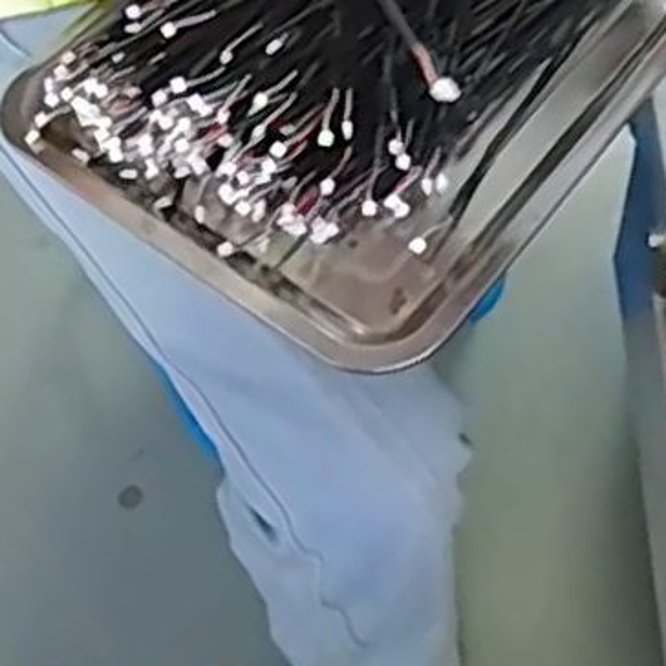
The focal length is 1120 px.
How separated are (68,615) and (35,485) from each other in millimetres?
145

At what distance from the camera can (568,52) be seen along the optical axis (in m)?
0.572

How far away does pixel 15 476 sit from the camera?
1217mm

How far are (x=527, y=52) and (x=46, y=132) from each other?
25.4cm

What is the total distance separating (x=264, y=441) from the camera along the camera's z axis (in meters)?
0.588

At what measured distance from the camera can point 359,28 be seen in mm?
569

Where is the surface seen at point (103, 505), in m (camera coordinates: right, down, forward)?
(-0.228, 0.171, 1.152)

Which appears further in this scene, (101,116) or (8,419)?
(8,419)

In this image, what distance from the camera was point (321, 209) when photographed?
0.544 meters

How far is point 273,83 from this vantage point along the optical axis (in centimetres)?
55.5

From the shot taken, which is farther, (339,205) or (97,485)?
(97,485)

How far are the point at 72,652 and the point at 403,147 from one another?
30.13 inches

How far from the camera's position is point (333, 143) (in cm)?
54.0

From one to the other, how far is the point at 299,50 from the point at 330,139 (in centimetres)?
5.7

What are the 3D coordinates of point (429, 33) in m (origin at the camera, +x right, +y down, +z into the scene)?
(0.051, -0.158, 0.579)

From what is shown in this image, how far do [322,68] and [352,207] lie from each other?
0.076 meters

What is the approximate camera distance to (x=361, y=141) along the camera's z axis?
546mm

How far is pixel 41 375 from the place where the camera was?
4.081 ft

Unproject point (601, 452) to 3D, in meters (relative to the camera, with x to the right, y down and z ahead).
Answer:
(0.252, 0.112, 1.049)

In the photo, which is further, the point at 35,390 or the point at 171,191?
the point at 35,390

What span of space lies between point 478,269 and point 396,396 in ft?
0.354
